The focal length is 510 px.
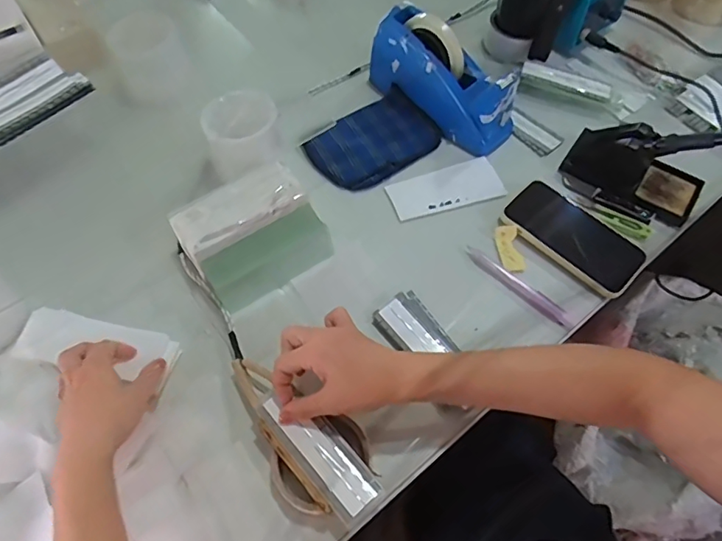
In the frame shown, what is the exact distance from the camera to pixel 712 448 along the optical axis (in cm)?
35.1

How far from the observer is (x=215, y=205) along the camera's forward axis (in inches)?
21.87

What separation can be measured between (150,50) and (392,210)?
1.241 feet

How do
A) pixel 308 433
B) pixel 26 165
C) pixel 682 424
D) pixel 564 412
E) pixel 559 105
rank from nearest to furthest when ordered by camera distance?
pixel 682 424, pixel 564 412, pixel 308 433, pixel 26 165, pixel 559 105

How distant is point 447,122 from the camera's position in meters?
0.684

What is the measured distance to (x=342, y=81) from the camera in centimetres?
74.6

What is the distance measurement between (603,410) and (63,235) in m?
0.599

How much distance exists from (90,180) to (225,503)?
40.9 centimetres

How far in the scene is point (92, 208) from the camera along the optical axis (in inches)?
24.25

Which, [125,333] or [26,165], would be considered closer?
[125,333]

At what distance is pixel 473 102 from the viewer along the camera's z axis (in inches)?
25.51

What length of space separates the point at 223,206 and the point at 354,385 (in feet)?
0.818

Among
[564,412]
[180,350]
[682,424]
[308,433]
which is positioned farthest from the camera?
[180,350]

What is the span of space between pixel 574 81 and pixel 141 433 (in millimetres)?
712

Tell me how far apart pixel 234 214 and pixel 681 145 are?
51.9cm

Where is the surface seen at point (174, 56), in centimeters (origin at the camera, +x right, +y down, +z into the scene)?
(-24.6, -28.3, 66.7)

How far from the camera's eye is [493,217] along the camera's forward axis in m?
0.632

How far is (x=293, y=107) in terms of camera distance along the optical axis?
2.380 feet

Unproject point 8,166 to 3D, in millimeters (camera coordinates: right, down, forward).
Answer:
(-404, -120, 579)

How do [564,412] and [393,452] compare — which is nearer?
[564,412]

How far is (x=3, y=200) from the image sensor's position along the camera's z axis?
1.938ft

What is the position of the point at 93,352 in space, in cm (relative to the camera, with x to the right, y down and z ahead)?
(-26.2, 8.0, 49.8)

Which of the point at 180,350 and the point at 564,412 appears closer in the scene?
the point at 564,412
